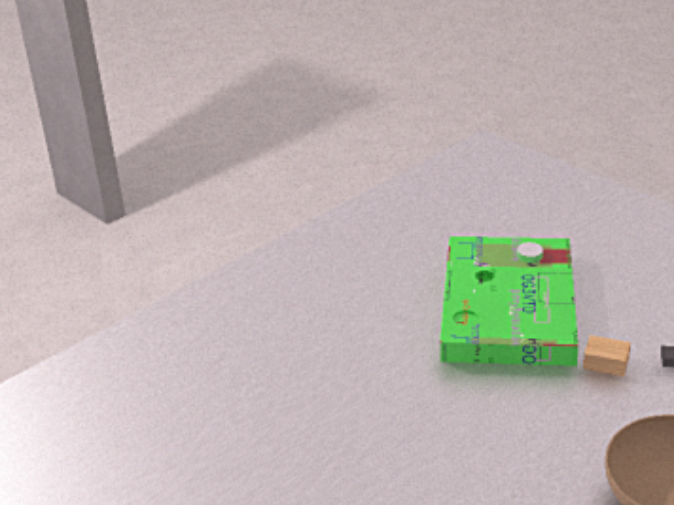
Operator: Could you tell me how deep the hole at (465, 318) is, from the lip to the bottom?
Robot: around 3 mm
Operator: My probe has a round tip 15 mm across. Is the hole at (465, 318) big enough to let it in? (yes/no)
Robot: yes
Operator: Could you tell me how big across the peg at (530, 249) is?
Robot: around 27 mm
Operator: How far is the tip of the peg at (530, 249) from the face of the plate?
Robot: around 8 mm
